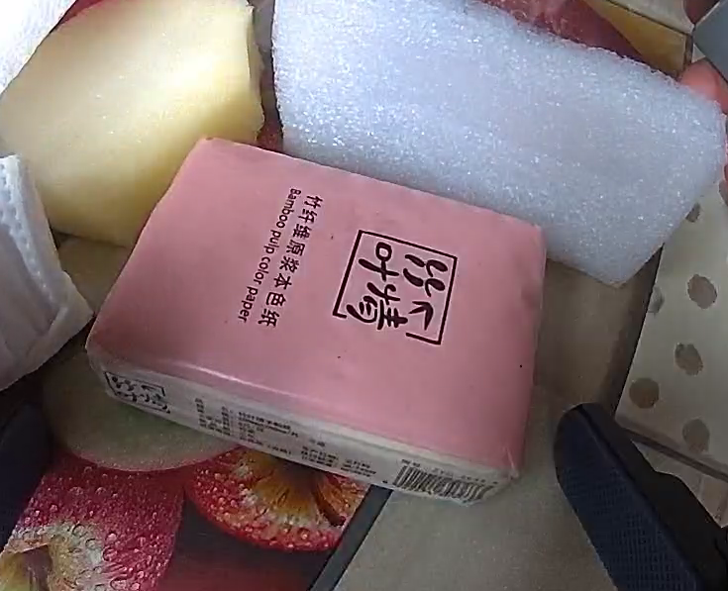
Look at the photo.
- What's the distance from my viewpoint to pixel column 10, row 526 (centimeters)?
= 8.6
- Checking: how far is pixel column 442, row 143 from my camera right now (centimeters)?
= 10.7
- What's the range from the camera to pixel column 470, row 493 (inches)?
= 3.8
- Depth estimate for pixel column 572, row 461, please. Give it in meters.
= 0.105
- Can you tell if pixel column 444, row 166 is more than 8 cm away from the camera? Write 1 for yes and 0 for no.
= 1
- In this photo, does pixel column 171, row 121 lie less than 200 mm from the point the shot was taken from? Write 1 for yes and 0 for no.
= 1
